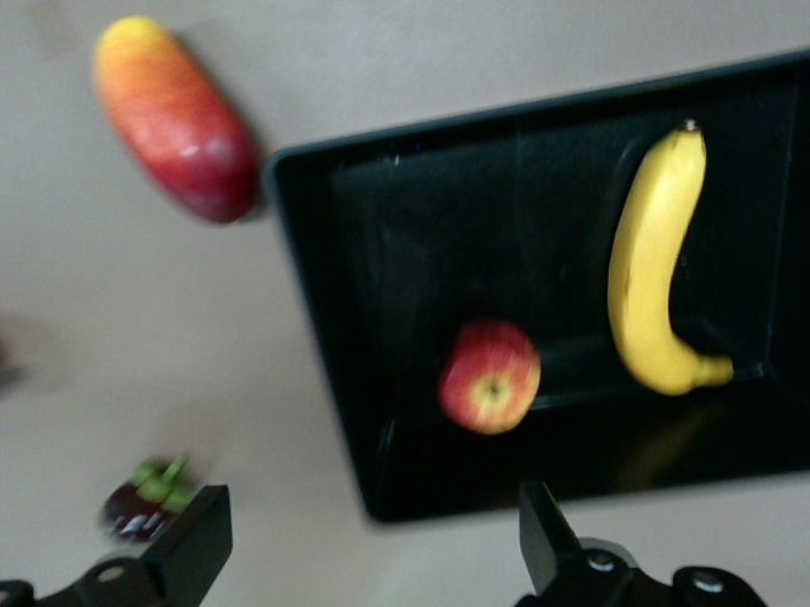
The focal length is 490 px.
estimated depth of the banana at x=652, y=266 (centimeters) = 31
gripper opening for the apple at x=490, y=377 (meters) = 0.06
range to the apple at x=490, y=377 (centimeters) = 32
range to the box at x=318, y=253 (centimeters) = 29
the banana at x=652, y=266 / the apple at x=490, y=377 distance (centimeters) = 13
